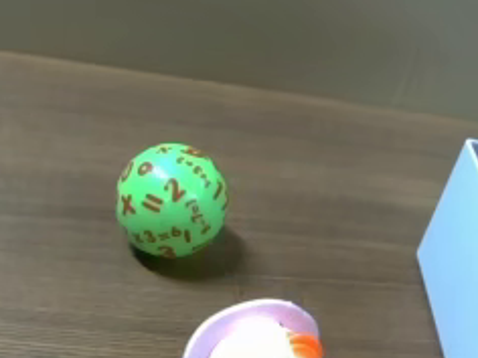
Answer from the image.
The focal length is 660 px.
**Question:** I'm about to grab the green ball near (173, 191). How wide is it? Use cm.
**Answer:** 6.0

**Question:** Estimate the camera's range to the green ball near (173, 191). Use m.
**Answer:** 0.352

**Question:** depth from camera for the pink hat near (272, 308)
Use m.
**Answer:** 0.296

